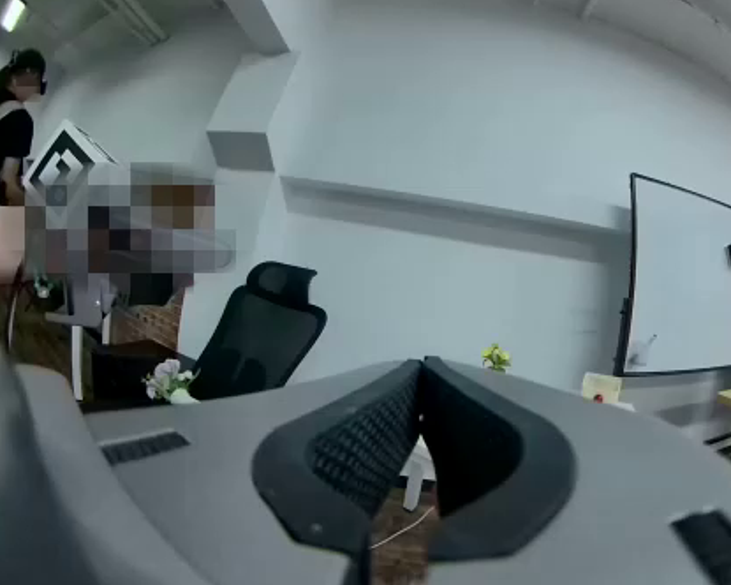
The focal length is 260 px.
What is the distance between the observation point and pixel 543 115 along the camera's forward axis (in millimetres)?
942

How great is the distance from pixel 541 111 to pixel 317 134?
1169 millimetres

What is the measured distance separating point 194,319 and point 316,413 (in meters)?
1.515

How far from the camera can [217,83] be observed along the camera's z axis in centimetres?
138.2

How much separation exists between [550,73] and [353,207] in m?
1.366

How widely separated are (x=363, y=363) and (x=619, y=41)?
8.791ft

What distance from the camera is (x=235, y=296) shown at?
1185 millimetres

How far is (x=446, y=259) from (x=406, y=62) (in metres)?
1.101

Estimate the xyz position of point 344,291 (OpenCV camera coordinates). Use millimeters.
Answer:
(-104, -3, 1339)

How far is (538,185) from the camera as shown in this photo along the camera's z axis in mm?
968

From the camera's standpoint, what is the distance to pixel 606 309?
1058mm

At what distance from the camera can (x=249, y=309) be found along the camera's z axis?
3.733 ft

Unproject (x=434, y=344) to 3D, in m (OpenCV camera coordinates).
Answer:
(0.320, 0.256, 1.265)

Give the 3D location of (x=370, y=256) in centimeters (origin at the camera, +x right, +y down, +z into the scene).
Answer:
(2.3, -17.3, 129.8)

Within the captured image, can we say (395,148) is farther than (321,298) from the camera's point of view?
No

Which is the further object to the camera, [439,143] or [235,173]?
[235,173]

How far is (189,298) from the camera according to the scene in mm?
1330

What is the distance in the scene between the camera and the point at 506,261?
1.159 meters

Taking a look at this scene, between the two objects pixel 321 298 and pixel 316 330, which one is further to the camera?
pixel 321 298

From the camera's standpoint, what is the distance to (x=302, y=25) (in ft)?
3.359

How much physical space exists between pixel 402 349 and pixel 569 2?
2.519 meters
